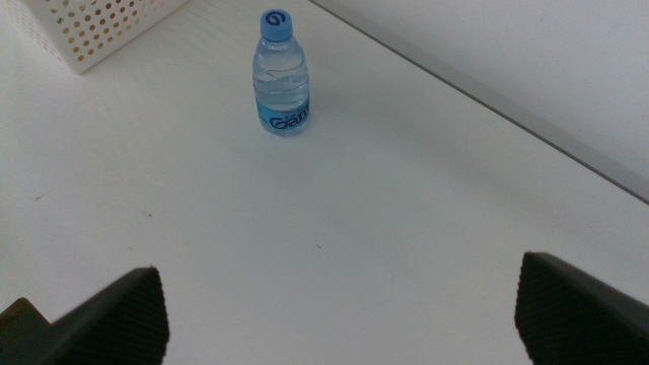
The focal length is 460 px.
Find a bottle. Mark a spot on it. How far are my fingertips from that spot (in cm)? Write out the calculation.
Where the fingertips would meet: at (345, 308), depth ≈ 11.9 cm
Bottle: at (279, 75), depth ≈ 48.2 cm
Forward = object depth − fingertip depth = 48.2 − 11.9 = 36.3 cm
Right of the fingertips ≈ -4.7 cm
Down from the fingertips ≈ -14.7 cm
Total distance = √(forward² + right² + down²) = √(36.3² + (-4.7)² + (-14.7)²) = 39.4 cm
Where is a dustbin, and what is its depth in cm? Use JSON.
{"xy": [96, 28], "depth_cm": 59.3}
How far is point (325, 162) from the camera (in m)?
0.560
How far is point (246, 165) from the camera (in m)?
0.549
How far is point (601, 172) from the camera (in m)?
0.629
